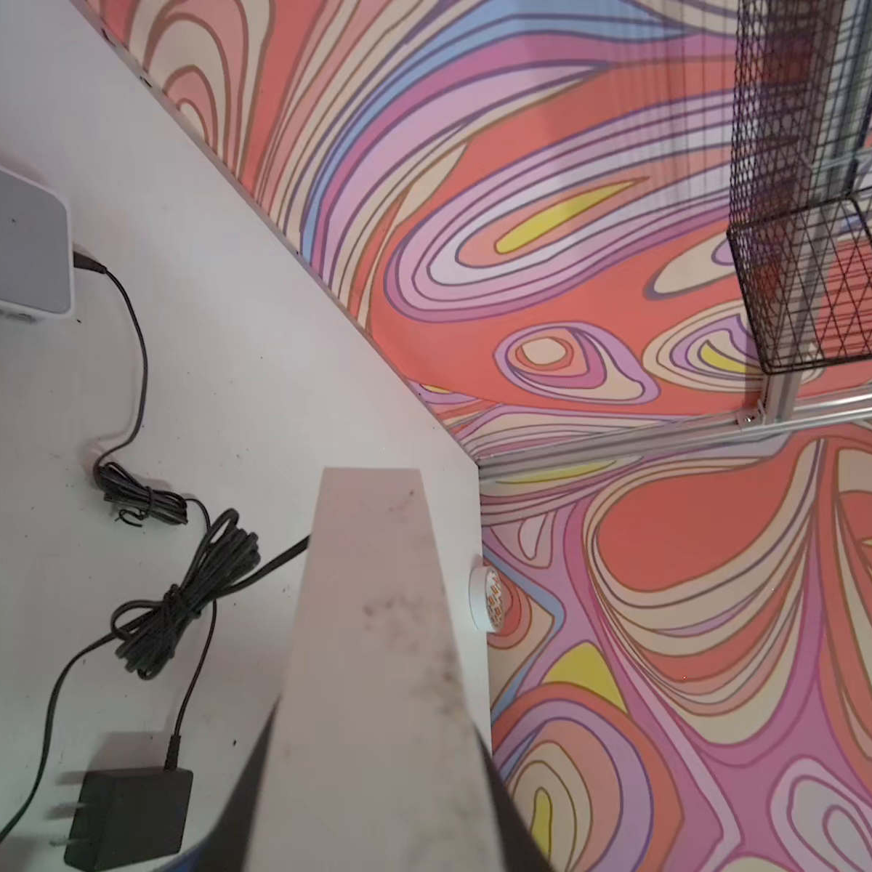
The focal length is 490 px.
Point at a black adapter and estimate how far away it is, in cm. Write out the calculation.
Location: (131, 809)
Edge pixels: (73, 820), (185, 820)
Apparent size = 185 - 73 = 112 px
Actual size: about 5.3 cm
Depth = focal length * actual size / apparent size = 490 * 5.3 / 112 = 23.2 cm
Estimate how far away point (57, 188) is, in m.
0.290
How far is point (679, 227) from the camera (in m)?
0.502
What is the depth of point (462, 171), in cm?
46.2
